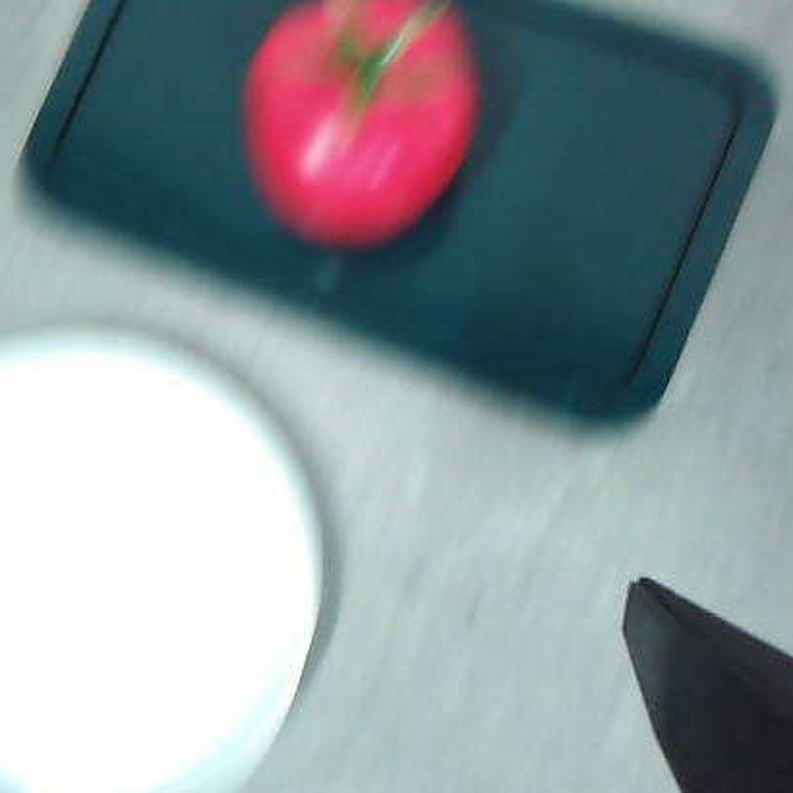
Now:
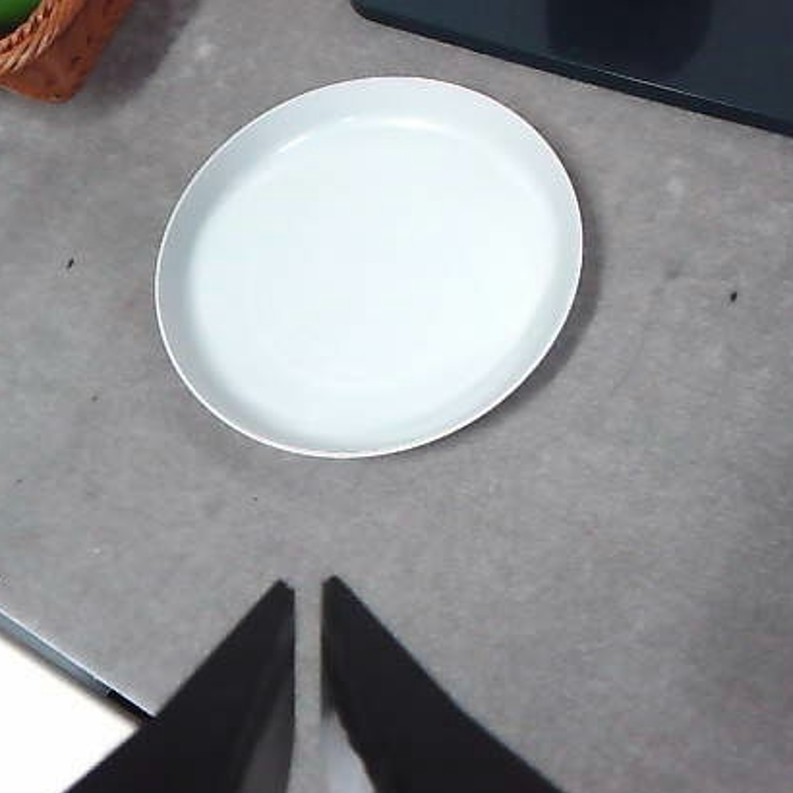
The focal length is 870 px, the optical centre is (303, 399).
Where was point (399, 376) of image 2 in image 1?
[130, 725]
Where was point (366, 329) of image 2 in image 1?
[89, 666]
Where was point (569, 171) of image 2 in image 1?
[303, 459]
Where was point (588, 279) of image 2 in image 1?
[327, 593]
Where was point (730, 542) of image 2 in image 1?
out of view
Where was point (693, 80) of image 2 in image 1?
[428, 348]
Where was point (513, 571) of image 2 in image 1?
out of view
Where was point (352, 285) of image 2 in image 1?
[69, 607]
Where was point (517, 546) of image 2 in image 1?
out of view
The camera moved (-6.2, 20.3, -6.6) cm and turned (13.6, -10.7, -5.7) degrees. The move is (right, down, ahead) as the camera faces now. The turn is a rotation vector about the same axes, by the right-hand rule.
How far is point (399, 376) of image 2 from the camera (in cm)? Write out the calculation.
Match in image 1: (130, 725)
Lens distortion: small
Without the rotation = (130, 725) rotated by (-13.6, 10.7, 5.7) degrees = (239, 963)
Shift in y = 963 − 376 = 587 px
Pixels from centre = 963 − 399 = 564 px
Depth = (focal length × move down − pixels from centre × move ahead) ÷ shift = (870 × 20.3 − 564 × (-6.6)) ÷ 587 = (17661 − (-3722.4)) ÷ 587 = 21383.4 ÷ 587 = 36.4 cm
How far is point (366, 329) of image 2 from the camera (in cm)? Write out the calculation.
Match in image 1: (89, 666)
Lens distortion: small
Without the rotation = (89, 666) rotated by (-13.6, 10.7, 5.7) degrees = (205, 884)
Shift in y = 884 − 329 = 555 px
Pixels from centre = 884 − 399 = 485 px
Depth = (focal length × move down − pixels from centre × move ahead) ÷ shift = (870 × 20.3 − 485 × (-6.6)) ÷ 555 = (17661 − (-3201)) ÷ 555 = 20862 ÷ 555 = 37.6 cm
